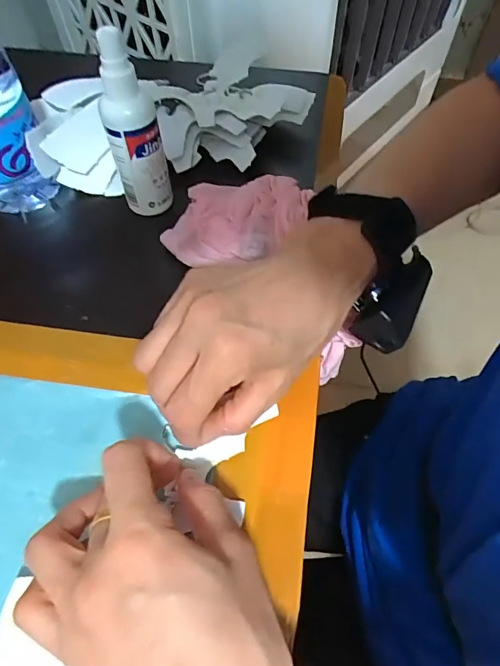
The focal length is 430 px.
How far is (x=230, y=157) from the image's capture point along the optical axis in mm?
394

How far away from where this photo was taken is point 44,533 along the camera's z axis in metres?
0.198

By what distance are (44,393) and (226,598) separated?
18.6 cm

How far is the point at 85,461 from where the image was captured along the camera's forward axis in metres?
0.258

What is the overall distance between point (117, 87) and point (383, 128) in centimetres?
76.2

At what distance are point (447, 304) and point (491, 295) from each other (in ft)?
0.394

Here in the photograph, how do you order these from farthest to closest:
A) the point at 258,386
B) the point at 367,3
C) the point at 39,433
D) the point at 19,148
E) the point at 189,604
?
1. the point at 367,3
2. the point at 19,148
3. the point at 39,433
4. the point at 258,386
5. the point at 189,604

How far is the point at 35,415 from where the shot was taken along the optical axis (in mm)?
275

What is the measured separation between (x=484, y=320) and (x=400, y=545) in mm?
1115

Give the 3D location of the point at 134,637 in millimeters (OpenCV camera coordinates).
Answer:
(-41, 109, 153)

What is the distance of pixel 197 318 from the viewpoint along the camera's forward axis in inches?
8.25

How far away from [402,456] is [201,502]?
23.9cm

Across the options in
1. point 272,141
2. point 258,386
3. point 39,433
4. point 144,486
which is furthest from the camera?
point 272,141

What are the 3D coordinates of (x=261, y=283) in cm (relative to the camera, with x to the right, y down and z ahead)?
(0.6, -2.7, 23.1)

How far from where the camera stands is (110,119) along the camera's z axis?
294 millimetres

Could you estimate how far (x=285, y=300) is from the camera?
222 mm

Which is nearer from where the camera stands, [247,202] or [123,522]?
[123,522]

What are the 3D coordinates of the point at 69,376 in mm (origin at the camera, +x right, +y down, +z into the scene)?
(-122, 29, 289)

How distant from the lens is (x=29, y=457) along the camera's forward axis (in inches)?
10.30

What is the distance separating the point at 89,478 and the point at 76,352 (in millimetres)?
89

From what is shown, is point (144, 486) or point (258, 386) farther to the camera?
point (258, 386)

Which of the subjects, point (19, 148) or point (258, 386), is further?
point (19, 148)

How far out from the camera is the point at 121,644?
0.507ft
